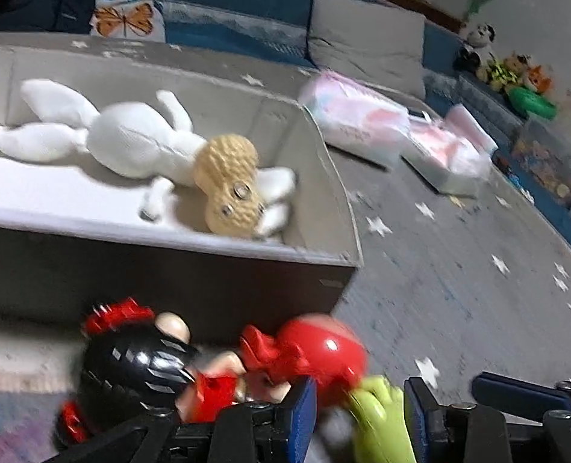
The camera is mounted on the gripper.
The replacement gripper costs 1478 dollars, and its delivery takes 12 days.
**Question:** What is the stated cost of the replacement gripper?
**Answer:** 1478 dollars

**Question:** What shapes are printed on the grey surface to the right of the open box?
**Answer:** White stars

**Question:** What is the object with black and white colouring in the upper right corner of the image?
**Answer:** It appears to be a plush panda toy.

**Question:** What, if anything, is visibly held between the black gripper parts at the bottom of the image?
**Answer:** A yellow-green object appears between them

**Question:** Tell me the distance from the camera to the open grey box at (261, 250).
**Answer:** around 0.199 m

